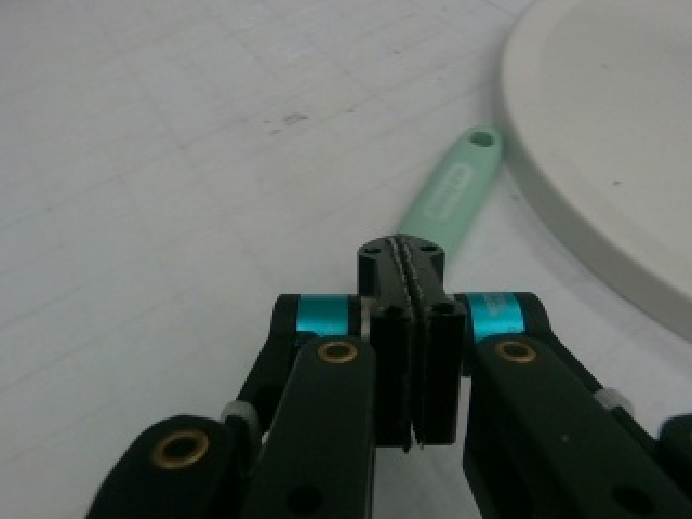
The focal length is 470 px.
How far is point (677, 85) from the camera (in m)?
0.152
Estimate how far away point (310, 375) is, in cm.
6.5
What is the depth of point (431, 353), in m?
0.075
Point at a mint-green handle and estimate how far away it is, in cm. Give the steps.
Position in the image: (446, 195)
Edge pixels: (434, 171), (482, 202)
Span in the image = √((482 - 434)² + (202 - 171)²) = 57 px
Physical span ≈ 1.7 cm
Depth = focal length × physical span / span in the image = 470 × 1.7 / 57 = 14.0 cm
